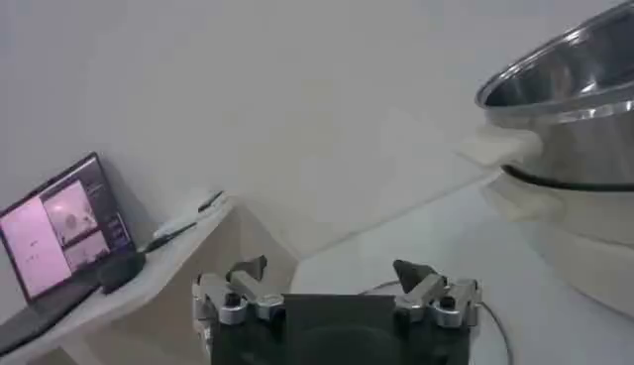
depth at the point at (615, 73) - 37.6 cm
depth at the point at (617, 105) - 20.3 cm
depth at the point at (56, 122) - 77.3 cm
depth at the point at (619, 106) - 20.3 cm
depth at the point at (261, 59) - 65.2 cm
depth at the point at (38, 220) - 83.4 cm
